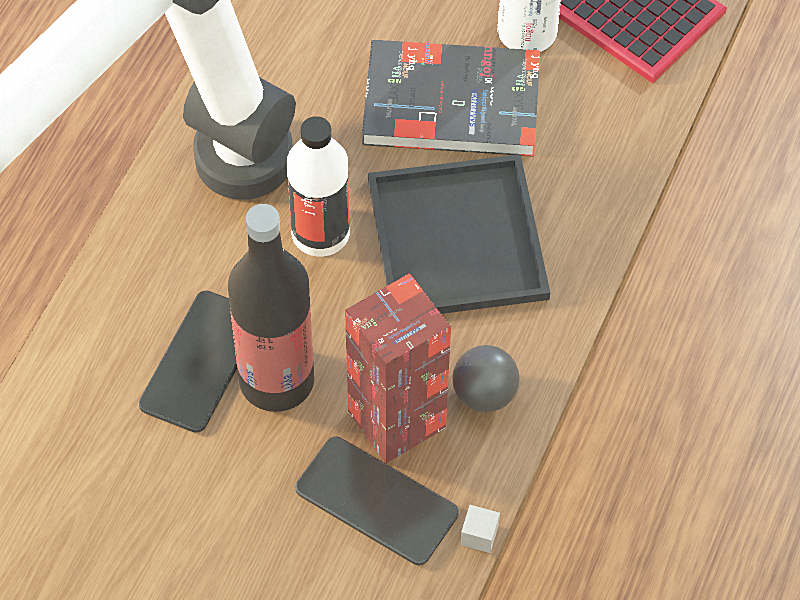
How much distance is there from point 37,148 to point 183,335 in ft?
3.259

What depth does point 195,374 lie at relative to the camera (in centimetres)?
224.7

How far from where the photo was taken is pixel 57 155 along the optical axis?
3.178 m

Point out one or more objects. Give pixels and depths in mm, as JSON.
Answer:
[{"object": "box", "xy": [397, 367], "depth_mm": 2050}, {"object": "bottle", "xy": [271, 318], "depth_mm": 2075}]

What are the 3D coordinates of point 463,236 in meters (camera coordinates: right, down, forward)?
(0.066, -0.066, 2.338)

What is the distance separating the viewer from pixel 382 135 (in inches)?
93.71

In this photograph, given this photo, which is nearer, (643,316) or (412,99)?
(412,99)

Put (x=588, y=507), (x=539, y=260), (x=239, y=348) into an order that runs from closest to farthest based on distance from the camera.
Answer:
(x=239, y=348) → (x=539, y=260) → (x=588, y=507)

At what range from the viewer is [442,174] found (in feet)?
7.791

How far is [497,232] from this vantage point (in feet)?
7.679

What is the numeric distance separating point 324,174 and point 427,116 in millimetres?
225

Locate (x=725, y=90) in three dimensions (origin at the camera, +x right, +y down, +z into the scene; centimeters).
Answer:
(47.1, -30.3, 324.2)

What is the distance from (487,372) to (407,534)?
176 millimetres

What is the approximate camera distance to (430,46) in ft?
8.005

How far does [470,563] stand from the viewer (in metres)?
2.154

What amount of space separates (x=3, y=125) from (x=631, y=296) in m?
1.308

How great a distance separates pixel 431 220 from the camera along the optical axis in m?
2.347

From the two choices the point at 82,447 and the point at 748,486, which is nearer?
the point at 82,447
